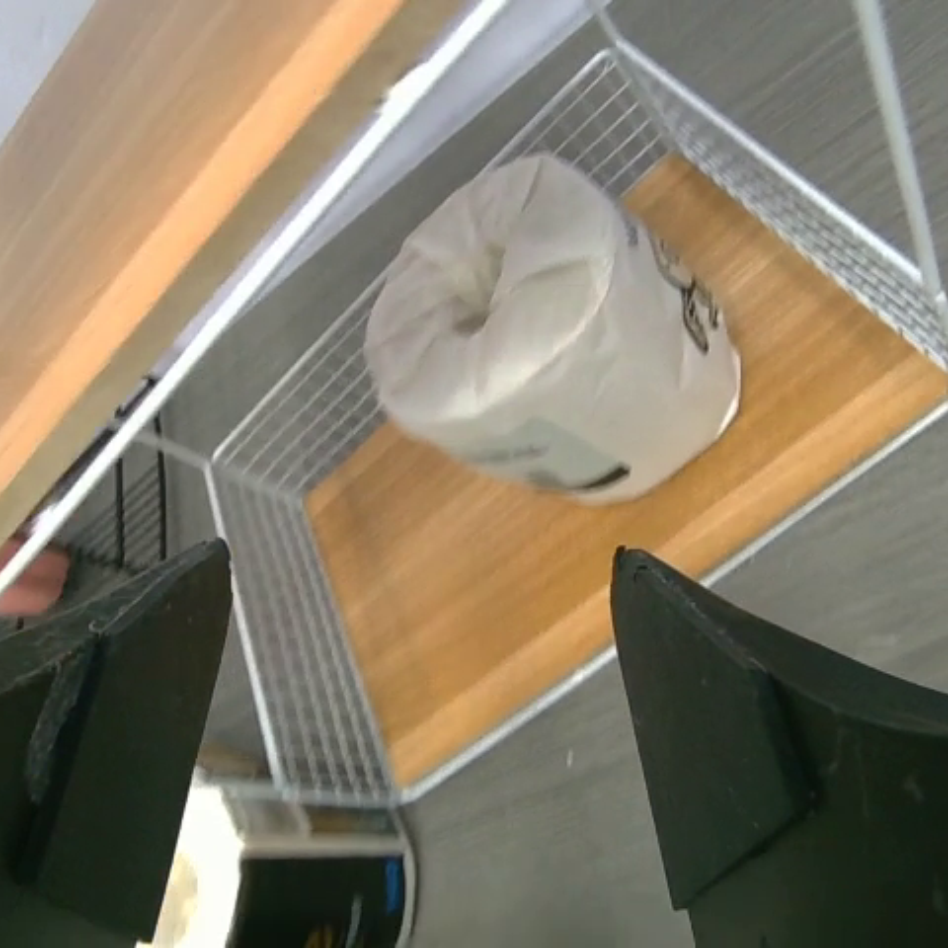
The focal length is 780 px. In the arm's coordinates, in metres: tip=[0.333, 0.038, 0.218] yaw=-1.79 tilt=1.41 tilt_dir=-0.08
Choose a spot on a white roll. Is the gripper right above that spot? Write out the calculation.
White roll: pixel (542, 344)
Where the gripper would land: (762, 716)
Error right in the picture ~ -0.007 m
Error up in the picture ~ 0.098 m
Picture right, in the arm's axes = (cos(yaw), sin(yaw)) = (cos(-1.79), sin(-1.79)) = (-0.217, -0.976)
Picture up, in the arm's axes = (-sin(yaw), cos(yaw)) = (0.976, -0.217)
Move = error right * picture right + error up * picture up = -0.007 * (-0.217, -0.976) + 0.098 * (0.976, -0.217) = (0.097, -0.014) m
New position = tip + move = (0.333, 0.038) + (0.097, -0.014) = (0.430, 0.024) m
Length of the move = sqrt(0.097**2 + (-0.014)**2) = 0.098 m
Lined up (within 0.02 m)? 0.098 >= 0.02, so no
